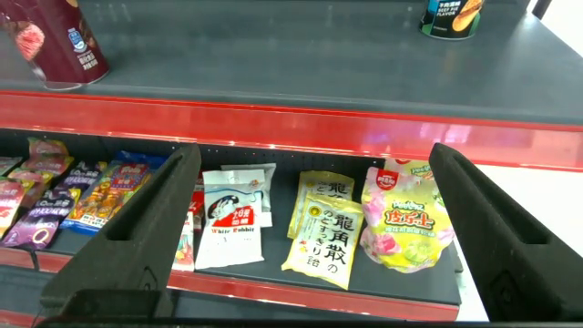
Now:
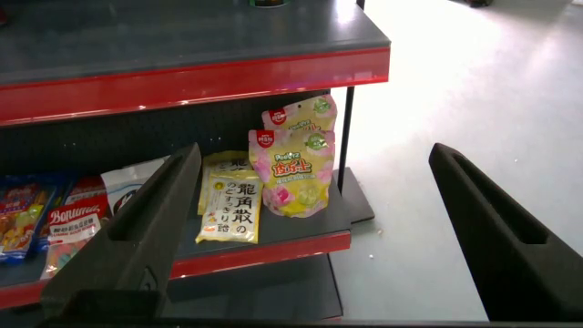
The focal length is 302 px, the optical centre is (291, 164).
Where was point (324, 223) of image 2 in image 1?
[429, 289]
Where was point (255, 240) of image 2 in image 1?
[345, 286]
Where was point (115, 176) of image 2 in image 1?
[214, 176]
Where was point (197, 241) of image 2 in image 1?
[282, 269]
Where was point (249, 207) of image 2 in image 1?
[344, 244]
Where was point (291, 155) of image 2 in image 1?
[412, 205]
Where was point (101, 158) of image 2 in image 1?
[204, 152]
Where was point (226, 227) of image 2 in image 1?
[316, 261]
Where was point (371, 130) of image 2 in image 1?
hidden
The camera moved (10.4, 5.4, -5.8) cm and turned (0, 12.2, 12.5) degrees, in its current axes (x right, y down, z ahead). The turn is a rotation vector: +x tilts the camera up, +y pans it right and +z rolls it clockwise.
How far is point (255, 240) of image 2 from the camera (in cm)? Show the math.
In image 1: (345, 286)
Lens distortion: small
With the camera's turn undone = (345, 286) rotated by (0, -12.2, -12.5) degrees = (305, 276)
Disparity in x = 305 - 255 = 50 px
Pixels from centre = 305 - 291 = 14 px
Depth = (focal length · move right - pixels from centre · move ahead) / disparity = (302 · 10.4 - 14 · (-5.8)) / 50 = (3140.8 - (-81.2)) / 50 = 3222 / 50 = 64.4 cm
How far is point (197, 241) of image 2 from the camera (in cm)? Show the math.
In image 1: (282, 269)
Lens distortion: small
With the camera's turn undone = (282, 269) rotated by (0, -12.2, -12.5) degrees = (241, 278)
Disparity in x = 241 - 197 = 44 px
Pixels from centre = 241 - 291 = -50 px
Depth = (focal length · move right - pixels from centre · move ahead) / disparity = (302 · 10.4 - (-50) · (-5.8)) / 44 = (3140.8 - 290) / 44 = 2850.8 / 44 = 64.8 cm
